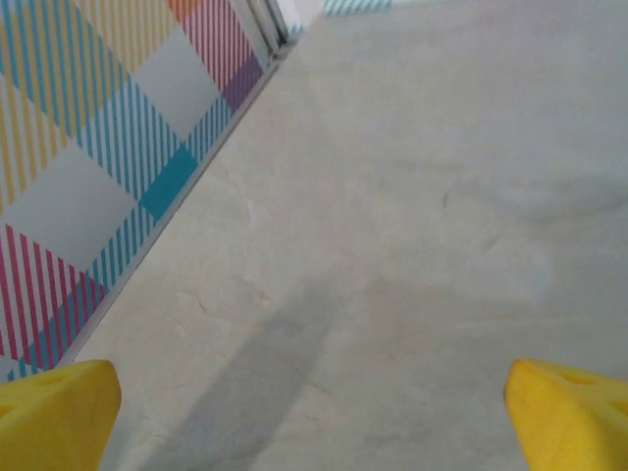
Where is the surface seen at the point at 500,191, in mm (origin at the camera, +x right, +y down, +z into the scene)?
(121, -28, 241)

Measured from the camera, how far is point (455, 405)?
183 millimetres

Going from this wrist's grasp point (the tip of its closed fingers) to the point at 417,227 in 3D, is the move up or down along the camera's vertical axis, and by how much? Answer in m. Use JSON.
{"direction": "up", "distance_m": 0.041}

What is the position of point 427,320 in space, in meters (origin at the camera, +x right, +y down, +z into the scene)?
(0.065, 0.046, 0.211)

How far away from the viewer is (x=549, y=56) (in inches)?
11.59

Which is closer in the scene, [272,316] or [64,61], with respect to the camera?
[272,316]

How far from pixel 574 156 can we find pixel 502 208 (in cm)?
5.7

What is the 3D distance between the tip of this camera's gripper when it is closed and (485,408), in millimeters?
126

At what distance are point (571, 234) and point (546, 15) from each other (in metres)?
0.226

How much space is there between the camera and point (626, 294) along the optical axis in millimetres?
184

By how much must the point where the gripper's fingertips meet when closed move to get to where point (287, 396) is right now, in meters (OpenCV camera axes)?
(-0.013, 0.054, 0.121)

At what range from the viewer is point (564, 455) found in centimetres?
7.4

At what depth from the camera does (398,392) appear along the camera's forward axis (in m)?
0.195

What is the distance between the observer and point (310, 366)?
219mm

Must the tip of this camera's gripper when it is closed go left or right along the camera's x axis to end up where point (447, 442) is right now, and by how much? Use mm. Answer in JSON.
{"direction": "right", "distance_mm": 63}

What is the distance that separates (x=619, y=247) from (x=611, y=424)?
177 mm

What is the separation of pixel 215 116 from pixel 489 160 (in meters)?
0.331

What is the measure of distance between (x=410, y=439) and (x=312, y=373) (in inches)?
2.40

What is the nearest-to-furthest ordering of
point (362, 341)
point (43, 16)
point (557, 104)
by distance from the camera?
point (362, 341) → point (557, 104) → point (43, 16)

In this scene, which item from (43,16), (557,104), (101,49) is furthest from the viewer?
(101,49)

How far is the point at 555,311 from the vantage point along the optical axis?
19.1 cm

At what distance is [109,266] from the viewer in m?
0.378

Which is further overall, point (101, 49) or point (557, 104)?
point (101, 49)

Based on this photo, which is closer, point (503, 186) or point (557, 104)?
point (503, 186)

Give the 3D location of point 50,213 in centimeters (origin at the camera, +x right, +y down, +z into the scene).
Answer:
(-22.1, -2.0, 32.7)

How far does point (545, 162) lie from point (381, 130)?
0.121 metres

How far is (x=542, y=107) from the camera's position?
0.880 feet
